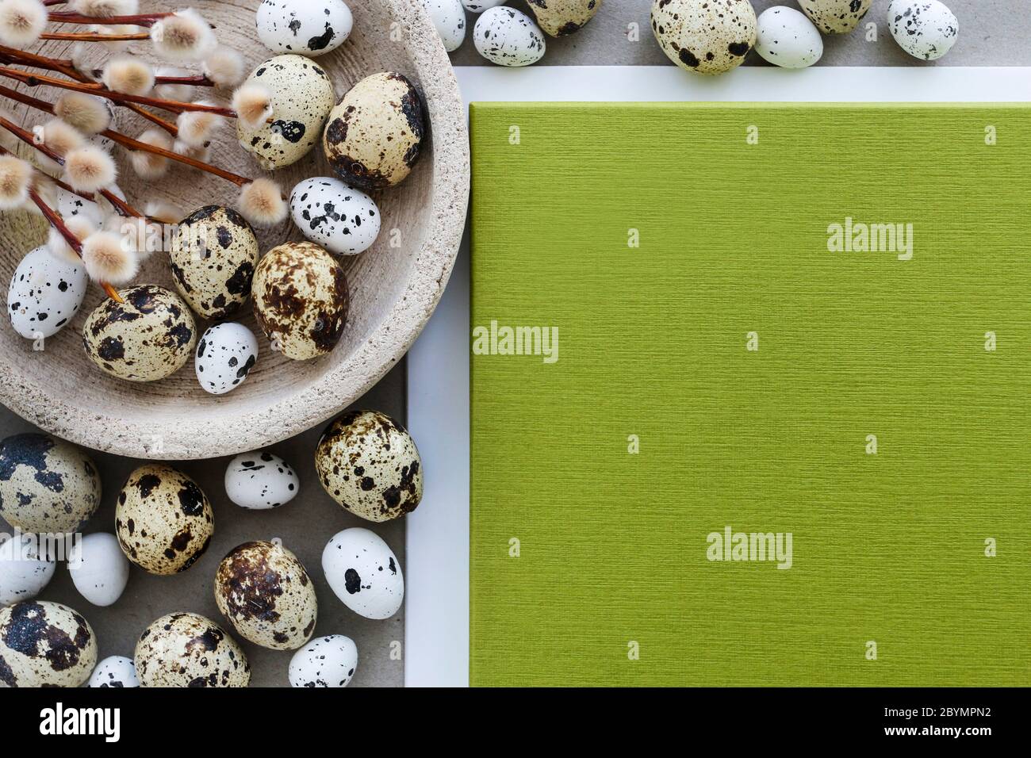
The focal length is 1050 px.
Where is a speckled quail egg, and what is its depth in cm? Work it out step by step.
Position in the image: (377, 132)
Opposite edges: (351, 185), (401, 74)
Apparent span = sqrt((401 - 351)**2 + (185 - 74)**2) = 122 px
True span ~ 3.3 cm
Depth = focal length * true span / apparent span = 1050 * 3.3 / 122 = 28.4 cm
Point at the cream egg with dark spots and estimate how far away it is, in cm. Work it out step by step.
Position in the image: (213, 261)
Opposite edges: (212, 205), (215, 319)
Apparent span = sqrt((215 - 212)**2 + (319 - 205)**2) = 114 px
True span ~ 3.1 cm
Depth = focal length * true span / apparent span = 1050 * 3.1 / 114 = 28.6 cm
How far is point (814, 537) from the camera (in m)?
0.313
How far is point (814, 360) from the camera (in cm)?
31.3
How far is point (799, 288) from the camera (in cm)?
31.2
